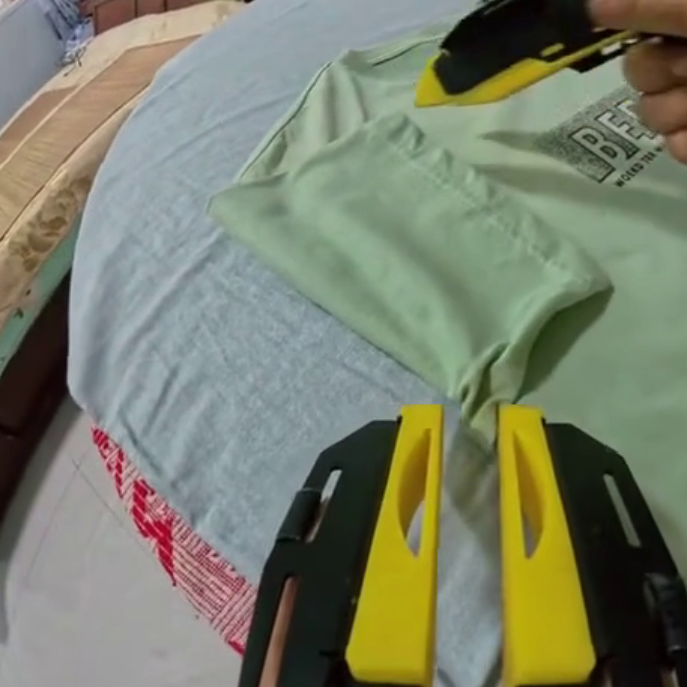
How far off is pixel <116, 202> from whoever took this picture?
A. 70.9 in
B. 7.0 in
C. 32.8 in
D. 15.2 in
D
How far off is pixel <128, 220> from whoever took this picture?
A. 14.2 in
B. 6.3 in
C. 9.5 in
A
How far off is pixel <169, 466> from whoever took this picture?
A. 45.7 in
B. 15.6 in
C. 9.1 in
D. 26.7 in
C
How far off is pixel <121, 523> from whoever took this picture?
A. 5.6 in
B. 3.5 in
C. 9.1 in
C
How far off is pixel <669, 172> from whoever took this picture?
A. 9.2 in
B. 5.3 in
A
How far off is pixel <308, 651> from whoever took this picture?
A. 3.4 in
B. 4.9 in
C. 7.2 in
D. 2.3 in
D
